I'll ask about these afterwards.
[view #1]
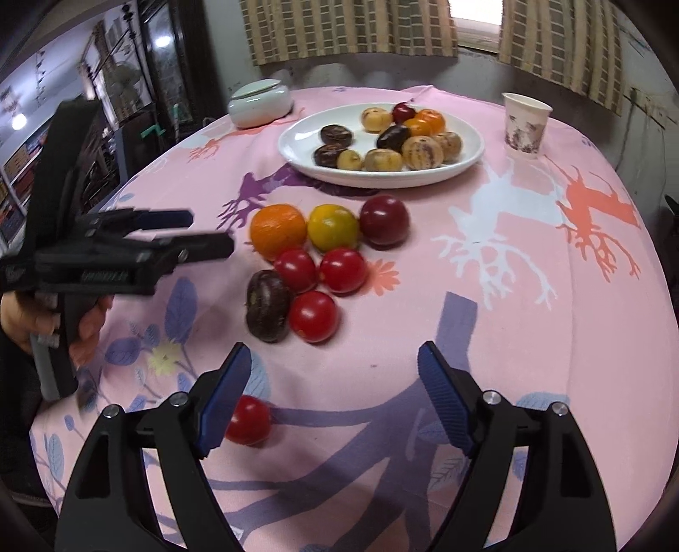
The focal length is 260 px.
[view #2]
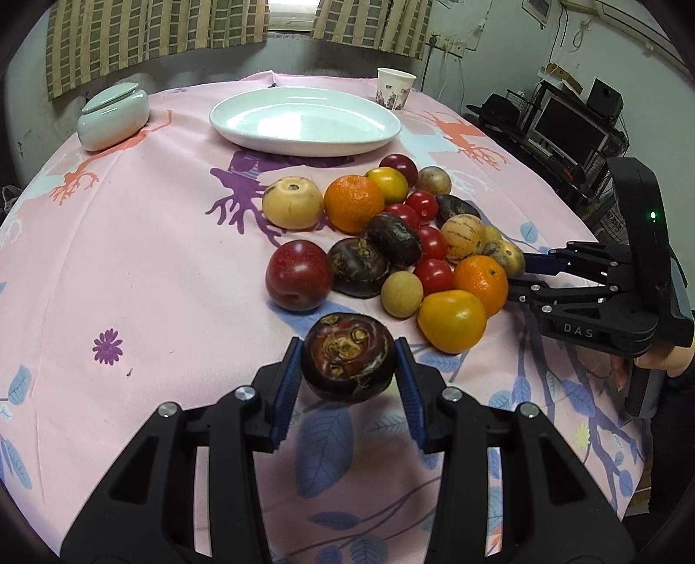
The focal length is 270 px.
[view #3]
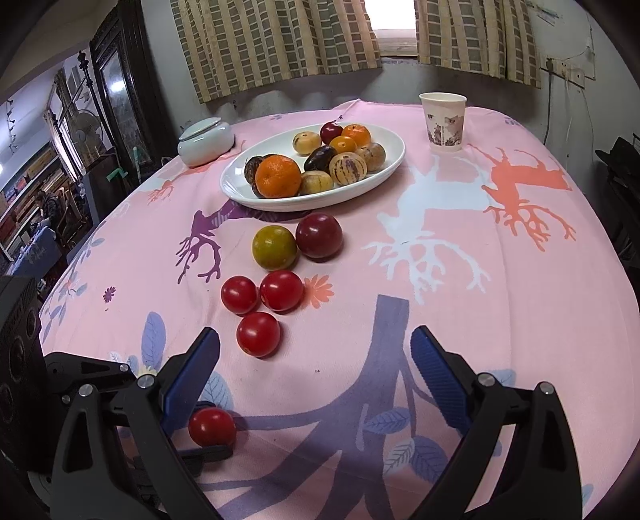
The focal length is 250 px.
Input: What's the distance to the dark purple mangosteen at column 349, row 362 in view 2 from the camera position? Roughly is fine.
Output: 99 millimetres.
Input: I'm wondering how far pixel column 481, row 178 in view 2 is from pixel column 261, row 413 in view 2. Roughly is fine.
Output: 368 millimetres.
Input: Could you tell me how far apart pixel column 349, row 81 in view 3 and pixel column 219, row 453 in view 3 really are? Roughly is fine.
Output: 1132 millimetres.
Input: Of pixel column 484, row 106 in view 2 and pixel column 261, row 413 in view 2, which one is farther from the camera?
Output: Pixel column 484, row 106 in view 2.
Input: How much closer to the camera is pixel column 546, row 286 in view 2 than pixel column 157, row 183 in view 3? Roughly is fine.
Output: 328 millimetres.
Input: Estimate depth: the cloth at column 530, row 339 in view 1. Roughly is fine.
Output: 129 millimetres.
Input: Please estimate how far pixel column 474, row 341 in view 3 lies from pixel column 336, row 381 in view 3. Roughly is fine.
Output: 93 millimetres.
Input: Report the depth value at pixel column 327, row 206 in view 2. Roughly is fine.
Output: 194 millimetres.
